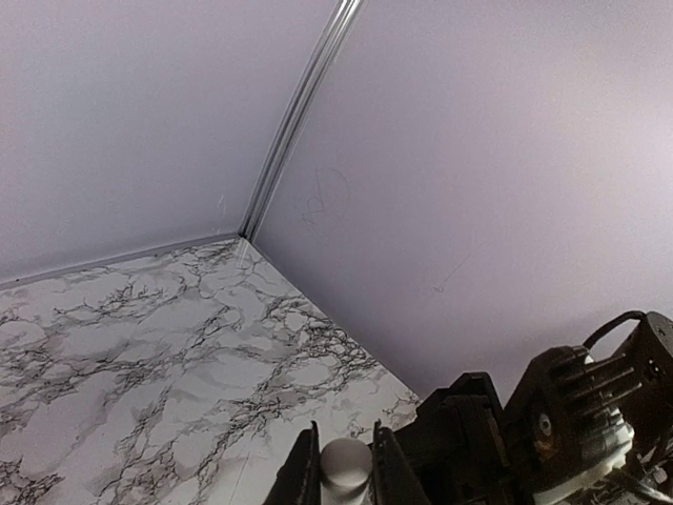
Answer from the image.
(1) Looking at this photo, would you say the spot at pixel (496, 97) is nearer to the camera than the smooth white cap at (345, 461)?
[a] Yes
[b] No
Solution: b
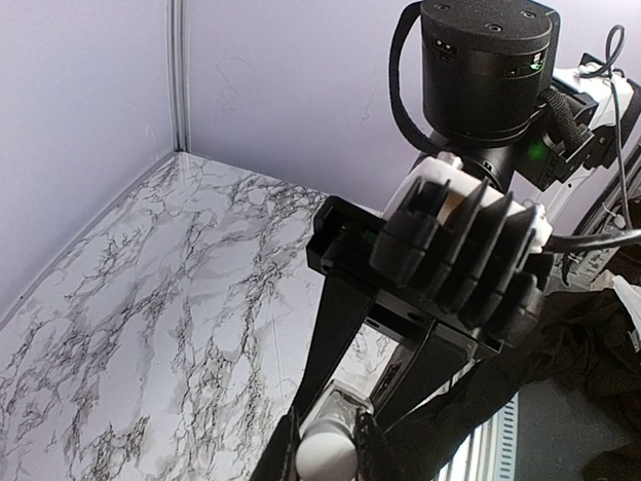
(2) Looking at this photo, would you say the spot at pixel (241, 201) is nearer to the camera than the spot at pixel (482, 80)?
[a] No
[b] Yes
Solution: a
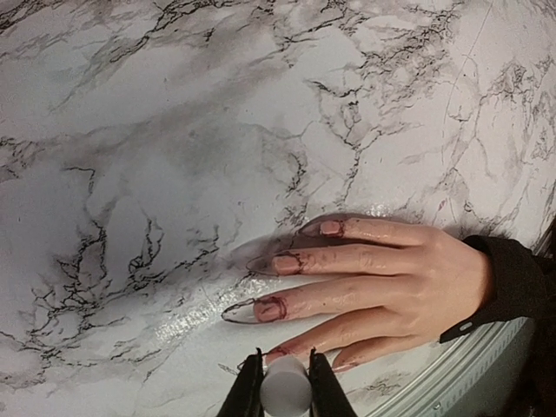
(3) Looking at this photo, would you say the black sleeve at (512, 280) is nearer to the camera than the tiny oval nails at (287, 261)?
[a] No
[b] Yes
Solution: a
